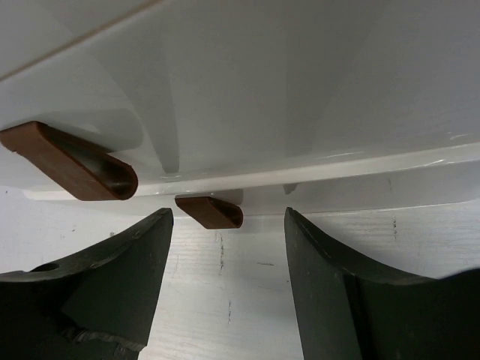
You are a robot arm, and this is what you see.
1. What distance lies between the lowest brown handle @ (210, 212) and the tips of the gripper? I need it in cm. Round it. Digits only.
1
